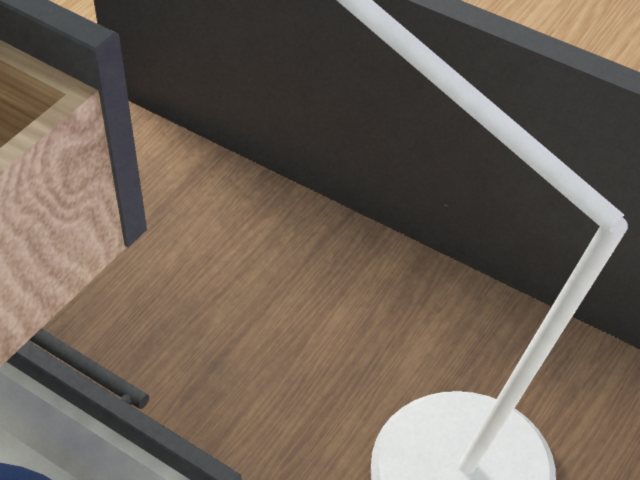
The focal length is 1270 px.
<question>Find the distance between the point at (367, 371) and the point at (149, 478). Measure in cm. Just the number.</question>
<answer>21.6</answer>
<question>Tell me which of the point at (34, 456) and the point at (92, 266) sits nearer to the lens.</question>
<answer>point at (92, 266)</answer>
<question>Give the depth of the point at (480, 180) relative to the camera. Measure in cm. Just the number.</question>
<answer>94.6</answer>
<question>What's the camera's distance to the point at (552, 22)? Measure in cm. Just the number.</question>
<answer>241.8</answer>
